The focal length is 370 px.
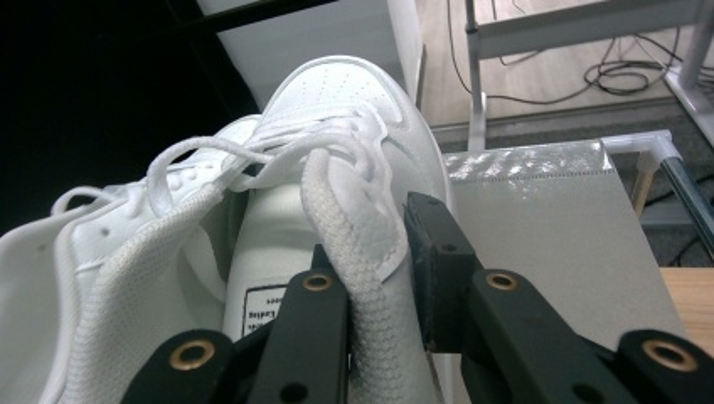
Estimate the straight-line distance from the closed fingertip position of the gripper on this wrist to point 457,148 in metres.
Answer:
1.55

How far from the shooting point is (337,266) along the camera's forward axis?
78 millimetres

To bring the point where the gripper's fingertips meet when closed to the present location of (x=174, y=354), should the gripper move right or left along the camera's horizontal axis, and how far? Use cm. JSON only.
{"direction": "left", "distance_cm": 3.7}

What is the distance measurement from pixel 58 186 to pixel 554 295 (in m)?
1.26

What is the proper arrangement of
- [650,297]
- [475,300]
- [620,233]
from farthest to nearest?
1. [620,233]
2. [650,297]
3. [475,300]

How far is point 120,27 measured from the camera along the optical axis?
107.8 centimetres

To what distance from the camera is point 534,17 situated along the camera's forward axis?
53.53 inches

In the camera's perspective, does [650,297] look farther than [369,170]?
Yes

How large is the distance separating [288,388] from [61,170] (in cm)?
128.8

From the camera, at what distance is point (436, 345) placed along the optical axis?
78mm

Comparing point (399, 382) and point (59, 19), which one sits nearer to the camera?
point (399, 382)

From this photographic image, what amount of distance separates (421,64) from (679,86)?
114.2cm

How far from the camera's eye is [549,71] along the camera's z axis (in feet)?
5.76

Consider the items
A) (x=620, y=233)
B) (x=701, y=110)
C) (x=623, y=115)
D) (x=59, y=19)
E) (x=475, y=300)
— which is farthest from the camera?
(x=623, y=115)

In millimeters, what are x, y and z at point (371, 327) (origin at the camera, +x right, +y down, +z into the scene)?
(3, 25, 73)

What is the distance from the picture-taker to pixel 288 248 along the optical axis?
0.345 feet

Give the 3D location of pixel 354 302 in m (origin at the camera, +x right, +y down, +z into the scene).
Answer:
(0.000, 0.021, 0.074)

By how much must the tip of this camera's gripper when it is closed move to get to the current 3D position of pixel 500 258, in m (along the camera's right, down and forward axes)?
(0.072, 0.025, 0.091)

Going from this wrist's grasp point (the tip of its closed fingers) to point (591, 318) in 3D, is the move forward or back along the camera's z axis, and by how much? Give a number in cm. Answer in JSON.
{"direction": "forward", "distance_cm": 5.6}

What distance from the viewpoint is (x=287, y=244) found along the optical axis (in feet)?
0.35

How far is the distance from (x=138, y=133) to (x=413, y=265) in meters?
1.42

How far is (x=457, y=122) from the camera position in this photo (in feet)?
5.55

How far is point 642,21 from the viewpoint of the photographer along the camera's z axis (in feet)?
4.28

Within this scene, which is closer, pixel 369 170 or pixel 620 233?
pixel 369 170

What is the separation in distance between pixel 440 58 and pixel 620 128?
1.08 meters

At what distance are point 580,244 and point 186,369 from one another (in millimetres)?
202

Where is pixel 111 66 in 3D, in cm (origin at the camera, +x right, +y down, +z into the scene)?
(-77.9, -43.1, 115.9)
